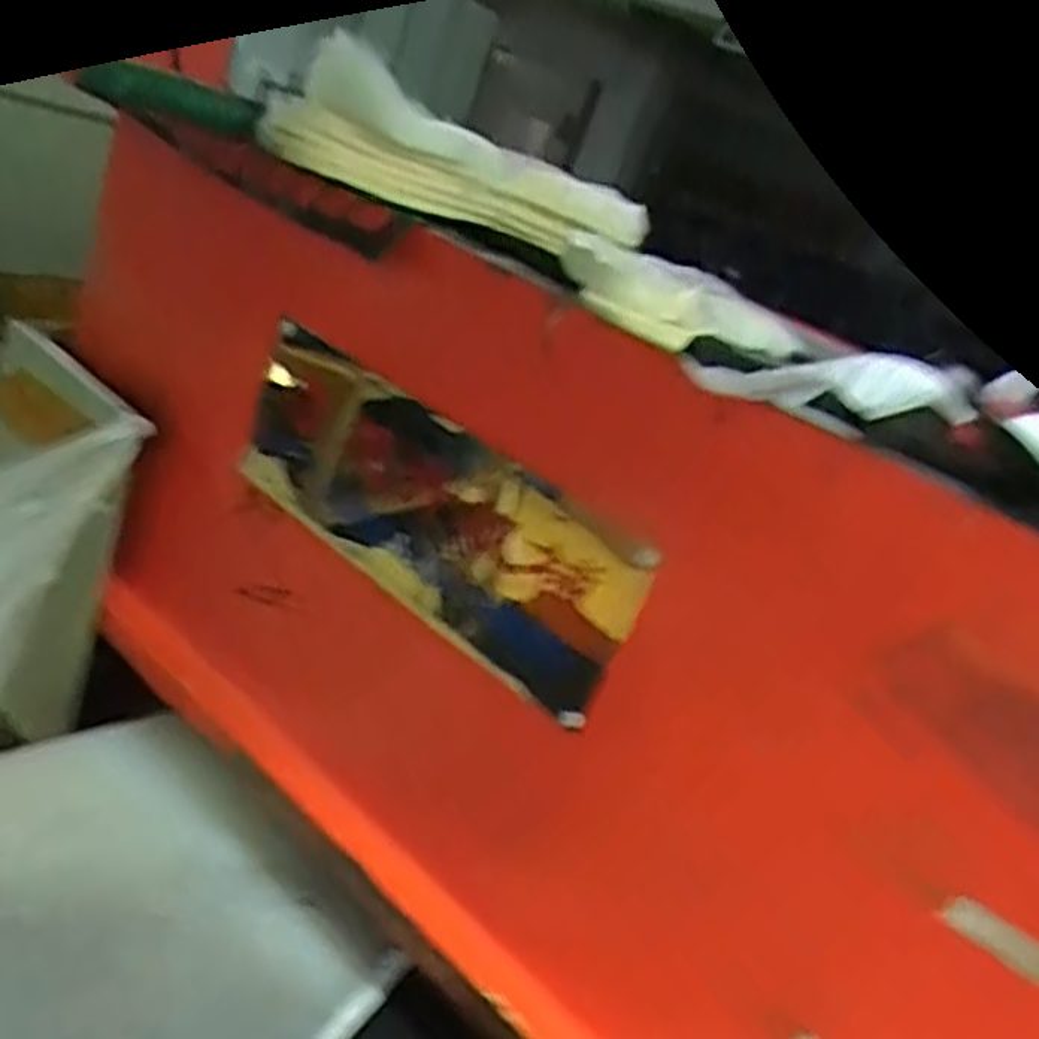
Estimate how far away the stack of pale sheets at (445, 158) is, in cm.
56.3
